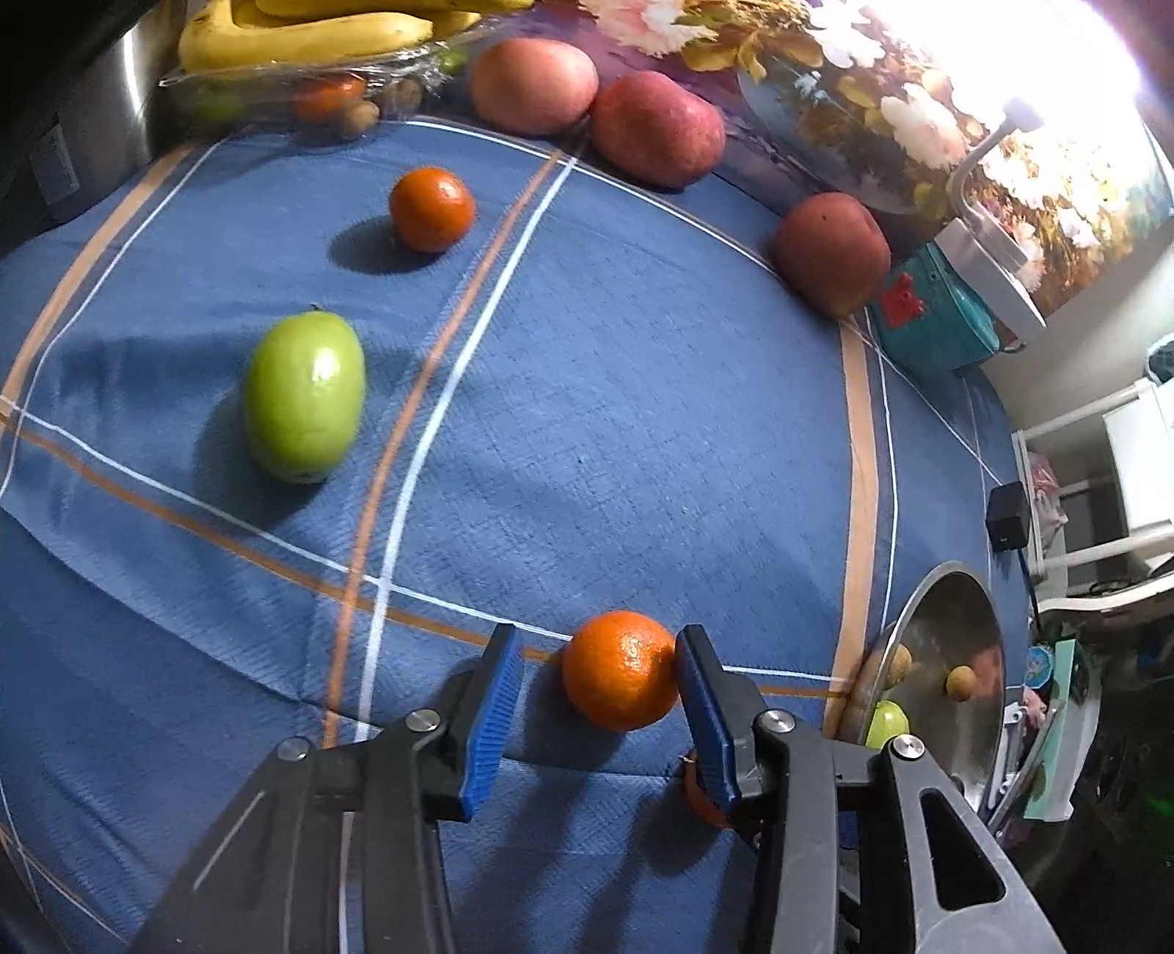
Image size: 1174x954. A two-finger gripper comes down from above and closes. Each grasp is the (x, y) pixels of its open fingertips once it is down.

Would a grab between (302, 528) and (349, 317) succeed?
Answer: Yes

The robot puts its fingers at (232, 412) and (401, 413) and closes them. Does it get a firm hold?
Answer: Yes

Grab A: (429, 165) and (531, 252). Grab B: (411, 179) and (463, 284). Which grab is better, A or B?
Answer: B

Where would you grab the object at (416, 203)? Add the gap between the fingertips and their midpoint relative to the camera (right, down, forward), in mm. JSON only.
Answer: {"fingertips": [[393, 181], [501, 269]], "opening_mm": 74, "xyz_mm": [-61, -120, 146]}

